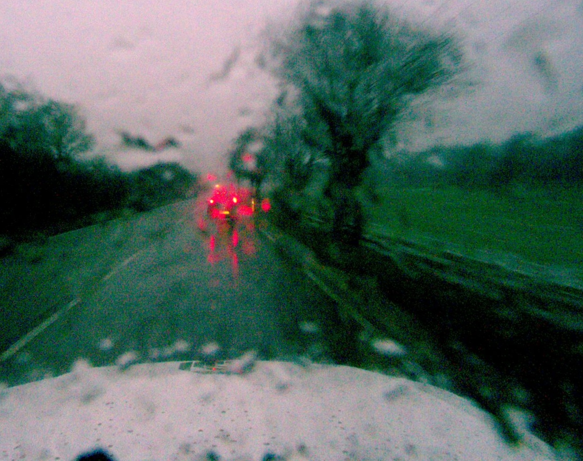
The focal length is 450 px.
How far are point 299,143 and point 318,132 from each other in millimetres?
10286

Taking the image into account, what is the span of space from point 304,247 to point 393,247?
14.7m

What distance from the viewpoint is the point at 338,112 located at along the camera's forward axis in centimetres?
2053

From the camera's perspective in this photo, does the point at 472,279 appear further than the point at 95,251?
Yes

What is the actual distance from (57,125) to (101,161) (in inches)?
1148

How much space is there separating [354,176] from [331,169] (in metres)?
2.77

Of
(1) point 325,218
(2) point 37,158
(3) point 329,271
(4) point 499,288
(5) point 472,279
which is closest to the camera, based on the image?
(3) point 329,271

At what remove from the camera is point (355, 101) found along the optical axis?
65.0ft

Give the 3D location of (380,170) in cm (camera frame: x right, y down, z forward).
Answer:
(362, -258, 1993)

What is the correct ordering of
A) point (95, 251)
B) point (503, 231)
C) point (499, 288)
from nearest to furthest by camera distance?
point (95, 251)
point (499, 288)
point (503, 231)

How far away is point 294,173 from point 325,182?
11.6m

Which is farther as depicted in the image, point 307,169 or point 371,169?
point 307,169

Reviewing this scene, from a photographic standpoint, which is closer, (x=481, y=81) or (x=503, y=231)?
(x=481, y=81)

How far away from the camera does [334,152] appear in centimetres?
2318

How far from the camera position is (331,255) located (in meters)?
11.0

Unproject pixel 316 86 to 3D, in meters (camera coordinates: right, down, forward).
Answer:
(0.99, -6.10, 19.31)

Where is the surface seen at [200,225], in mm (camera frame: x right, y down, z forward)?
(-4384, -273, 21127)

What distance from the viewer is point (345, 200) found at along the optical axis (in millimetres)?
23582

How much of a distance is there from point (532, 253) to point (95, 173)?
197 ft

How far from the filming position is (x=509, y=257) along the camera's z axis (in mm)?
25028

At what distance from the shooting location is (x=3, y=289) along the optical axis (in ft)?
21.7

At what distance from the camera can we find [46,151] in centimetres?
2880

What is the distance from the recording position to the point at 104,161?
6748 centimetres
